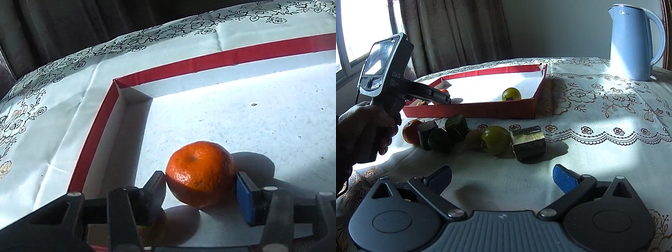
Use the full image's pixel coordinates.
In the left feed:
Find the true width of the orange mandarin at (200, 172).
about 1.6in
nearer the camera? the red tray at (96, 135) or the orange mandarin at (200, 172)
the orange mandarin
